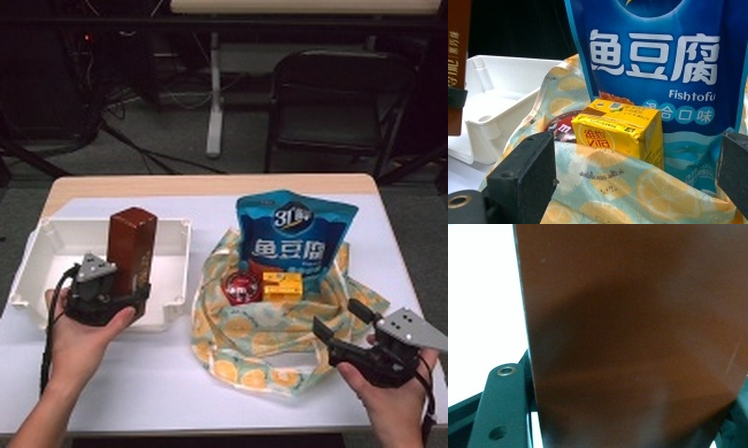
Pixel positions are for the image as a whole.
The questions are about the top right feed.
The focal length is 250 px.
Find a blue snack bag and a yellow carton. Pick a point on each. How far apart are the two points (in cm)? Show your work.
Blue snack bag: at (664, 56), depth ≈ 19.7 cm
Yellow carton: at (621, 131), depth ≈ 18.2 cm
Offset in the image plane ≈ 6.9 cm
Depth offset = 19.7 - 18.2 = 1.5 cm
Total distance = √(offset in the image plane² + depth offset²) = √(6.9² + 1.5²) = 7.1 cm
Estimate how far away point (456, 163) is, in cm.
35.6
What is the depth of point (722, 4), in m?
0.16
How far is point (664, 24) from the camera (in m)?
0.19
